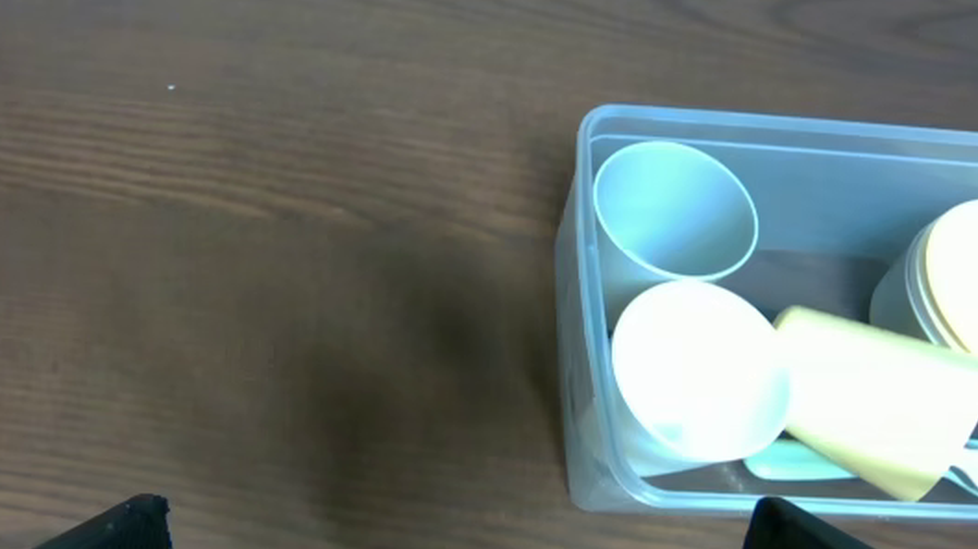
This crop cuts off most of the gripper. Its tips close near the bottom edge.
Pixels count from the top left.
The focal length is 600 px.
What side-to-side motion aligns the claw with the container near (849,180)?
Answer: About 22.0 cm to the right.
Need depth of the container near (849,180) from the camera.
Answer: I'd say 33.2 cm.
